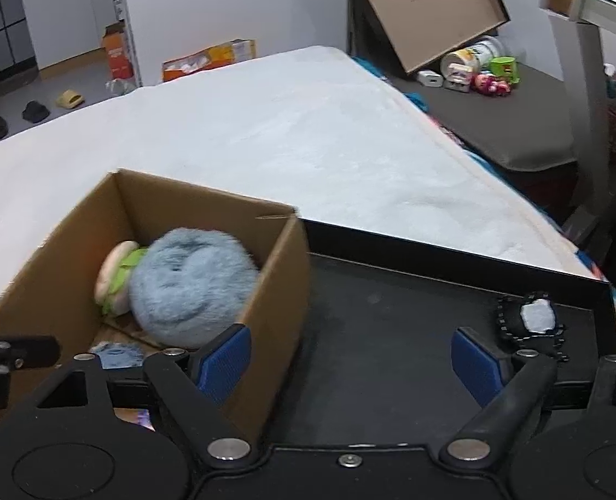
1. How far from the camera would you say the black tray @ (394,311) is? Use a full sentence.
The range from the camera to the black tray @ (394,311) is 29.7 centimetres.
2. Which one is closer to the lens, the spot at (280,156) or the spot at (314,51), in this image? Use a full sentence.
Of the spot at (280,156) and the spot at (314,51), the lower depth value goes to the spot at (280,156).
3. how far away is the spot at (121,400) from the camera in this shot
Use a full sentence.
In camera coordinates, the spot at (121,400) has a depth of 8.6 centimetres.
